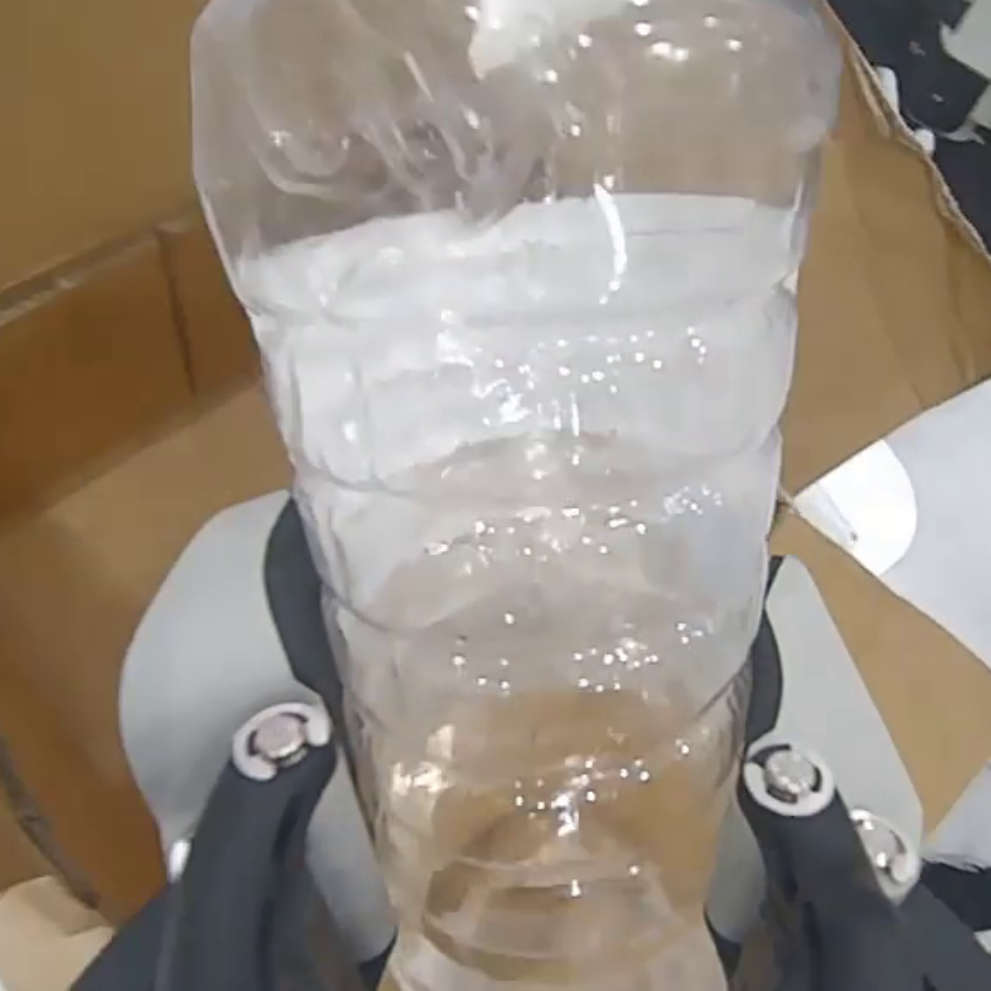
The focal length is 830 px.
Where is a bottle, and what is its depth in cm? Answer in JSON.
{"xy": [468, 124], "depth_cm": 7.6}
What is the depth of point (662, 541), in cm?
9.4
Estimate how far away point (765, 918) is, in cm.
8.6
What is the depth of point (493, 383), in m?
0.086
